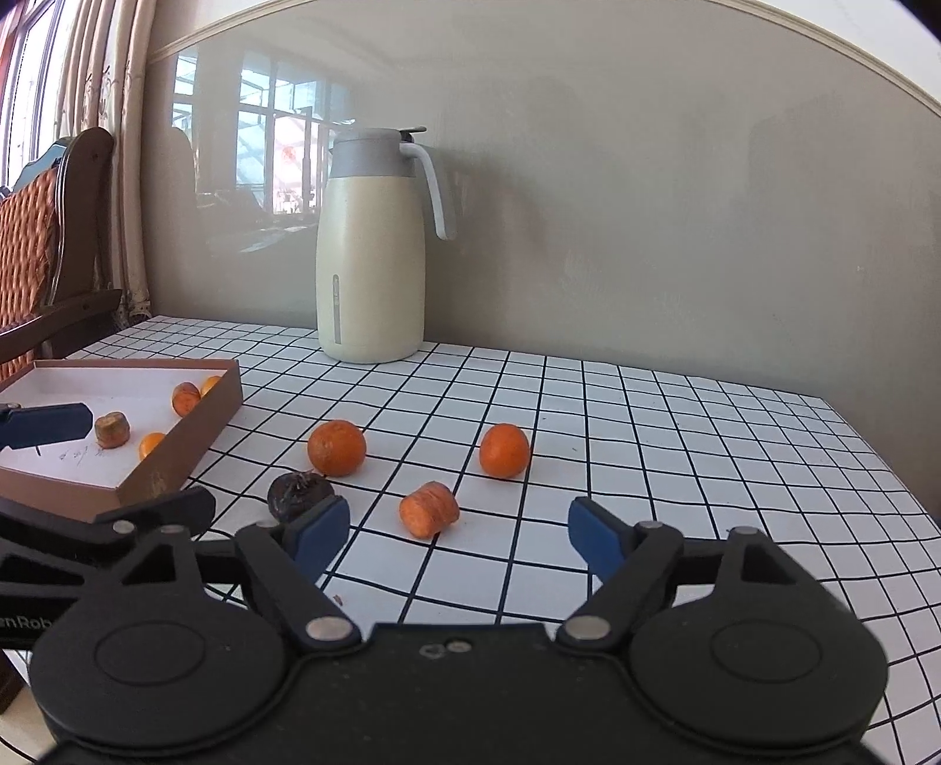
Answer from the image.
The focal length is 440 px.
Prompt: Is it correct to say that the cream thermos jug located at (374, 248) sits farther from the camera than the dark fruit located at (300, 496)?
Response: yes

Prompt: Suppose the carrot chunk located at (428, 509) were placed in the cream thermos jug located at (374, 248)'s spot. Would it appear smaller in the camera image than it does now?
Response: yes

